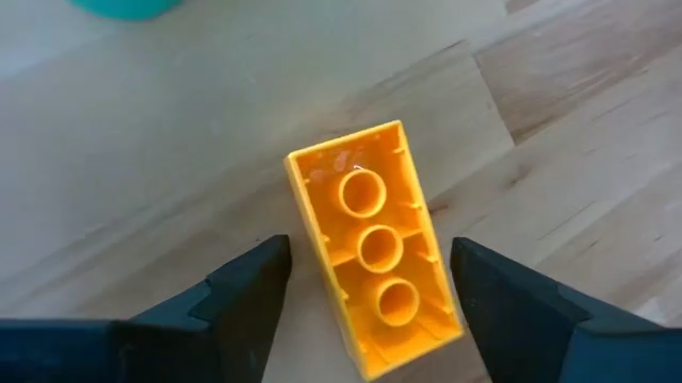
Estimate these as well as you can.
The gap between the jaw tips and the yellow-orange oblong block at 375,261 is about 1.5 centimeters.
